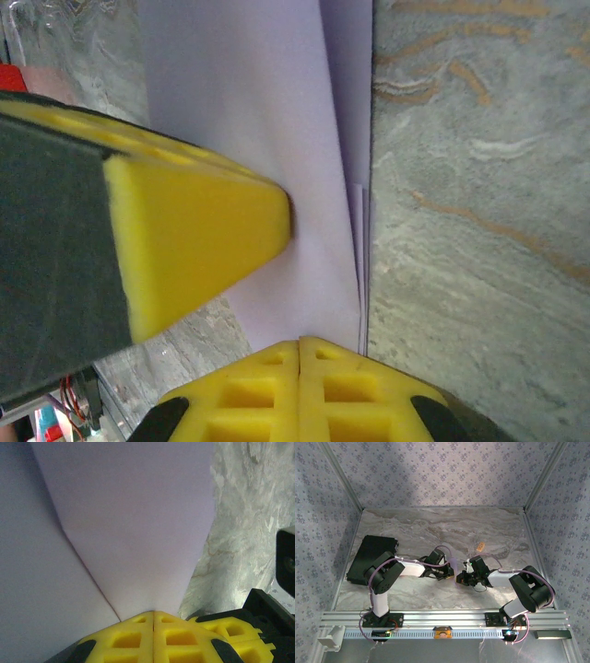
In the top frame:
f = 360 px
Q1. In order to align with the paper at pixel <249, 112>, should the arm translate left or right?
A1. left

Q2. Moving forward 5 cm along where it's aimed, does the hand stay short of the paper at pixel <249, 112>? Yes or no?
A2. no

